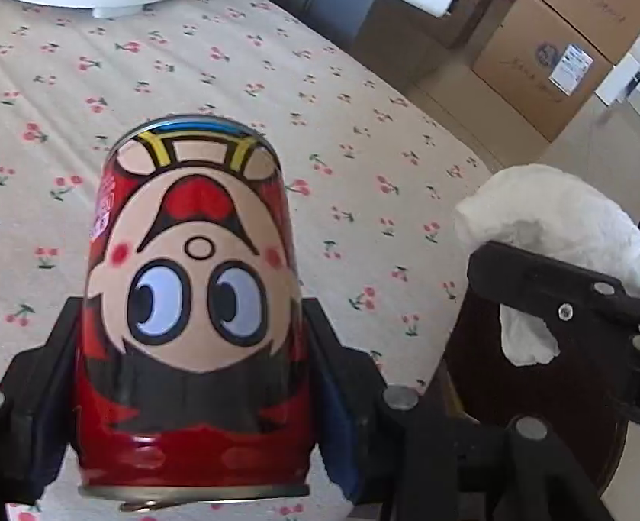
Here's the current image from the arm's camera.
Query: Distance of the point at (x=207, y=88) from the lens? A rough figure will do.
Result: 281 millimeters
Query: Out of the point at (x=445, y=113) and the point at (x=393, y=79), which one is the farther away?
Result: the point at (x=445, y=113)
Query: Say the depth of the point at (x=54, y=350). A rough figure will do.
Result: 83 millimeters
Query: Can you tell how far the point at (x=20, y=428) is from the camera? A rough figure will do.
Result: 65 millimeters
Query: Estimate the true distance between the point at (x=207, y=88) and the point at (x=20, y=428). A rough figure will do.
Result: 259 millimeters
